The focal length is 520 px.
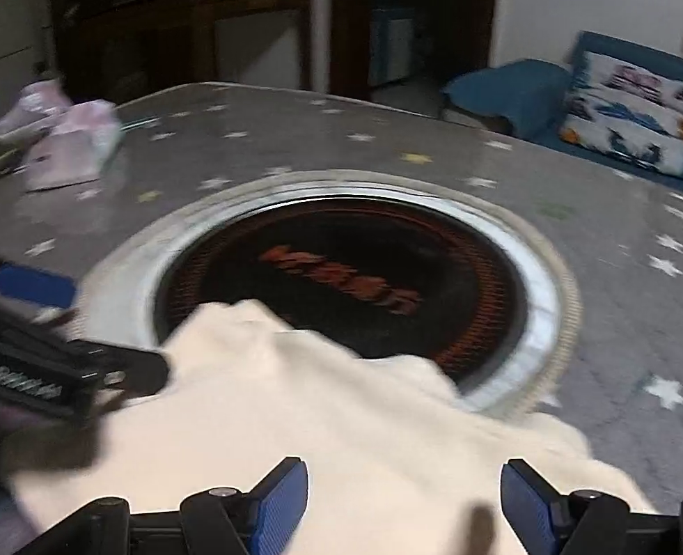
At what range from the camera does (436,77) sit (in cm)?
360.2

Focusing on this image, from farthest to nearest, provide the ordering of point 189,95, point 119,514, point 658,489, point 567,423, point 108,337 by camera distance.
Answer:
point 189,95 > point 108,337 > point 567,423 > point 658,489 > point 119,514

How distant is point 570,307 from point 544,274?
1.67 inches

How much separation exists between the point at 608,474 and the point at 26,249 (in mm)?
433

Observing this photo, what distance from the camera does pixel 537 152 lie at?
20.62 inches

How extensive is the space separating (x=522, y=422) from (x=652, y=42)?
2.04 meters

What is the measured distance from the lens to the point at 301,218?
0.40 meters

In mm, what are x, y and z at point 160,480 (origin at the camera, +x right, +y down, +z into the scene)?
(-72, 76, 182)

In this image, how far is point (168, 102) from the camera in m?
0.73

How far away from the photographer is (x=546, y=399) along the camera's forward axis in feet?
0.76

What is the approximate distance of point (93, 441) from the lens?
196 millimetres

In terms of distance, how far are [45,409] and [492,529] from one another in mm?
156

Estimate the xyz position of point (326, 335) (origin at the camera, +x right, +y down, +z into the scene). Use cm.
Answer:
(-0.9, 3.1, 28.3)

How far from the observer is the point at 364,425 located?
0.657 ft

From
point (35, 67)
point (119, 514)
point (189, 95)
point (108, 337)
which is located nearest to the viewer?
point (119, 514)

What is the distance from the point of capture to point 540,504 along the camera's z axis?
0.09 m

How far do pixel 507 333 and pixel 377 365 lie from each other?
0.284 feet

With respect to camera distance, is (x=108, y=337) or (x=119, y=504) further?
(x=108, y=337)

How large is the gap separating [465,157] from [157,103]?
0.48 meters

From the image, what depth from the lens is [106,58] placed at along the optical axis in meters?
3.22

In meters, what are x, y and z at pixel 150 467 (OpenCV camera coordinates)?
(-0.078, 0.073, 0.187)

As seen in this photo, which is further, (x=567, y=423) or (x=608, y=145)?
(x=608, y=145)

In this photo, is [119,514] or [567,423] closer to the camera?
[119,514]
